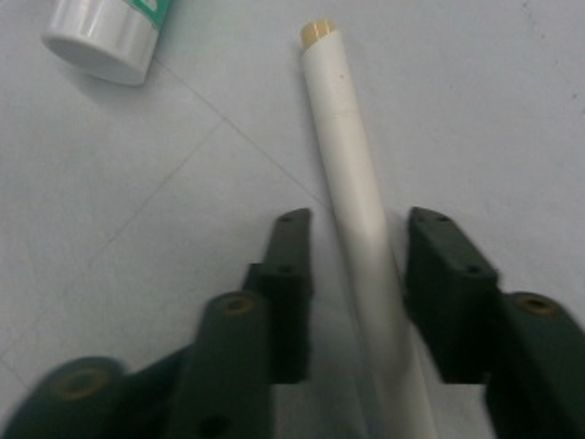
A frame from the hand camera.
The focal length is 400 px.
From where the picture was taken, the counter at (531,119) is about 11.2 centimeters away.
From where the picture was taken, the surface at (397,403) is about 9.9 centimeters away.
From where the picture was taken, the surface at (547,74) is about 11.3 centimeters away.
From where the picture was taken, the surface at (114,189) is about 12.1 centimeters away.
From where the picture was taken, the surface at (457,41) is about 11.7 centimeters away.
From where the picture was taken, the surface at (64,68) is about 12.7 centimeters away.
